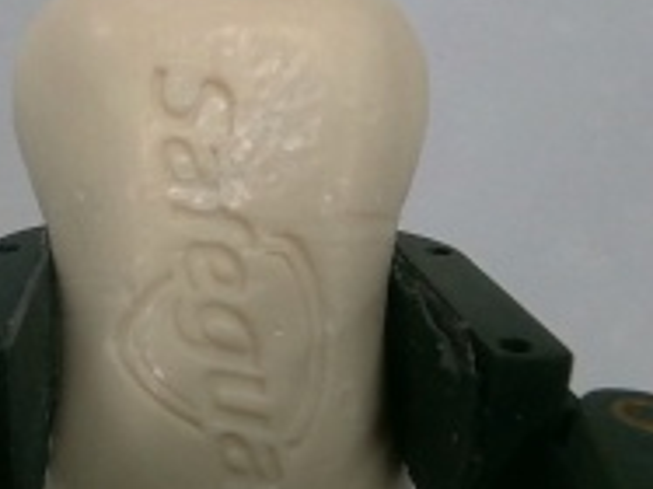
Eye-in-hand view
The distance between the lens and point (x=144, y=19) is 0.075 m.
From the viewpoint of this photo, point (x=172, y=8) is 0.076 m away.
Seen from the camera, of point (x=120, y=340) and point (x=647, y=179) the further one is point (x=647, y=179).
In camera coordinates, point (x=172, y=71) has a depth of 0.074 m.
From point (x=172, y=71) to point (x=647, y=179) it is 0.144 m.
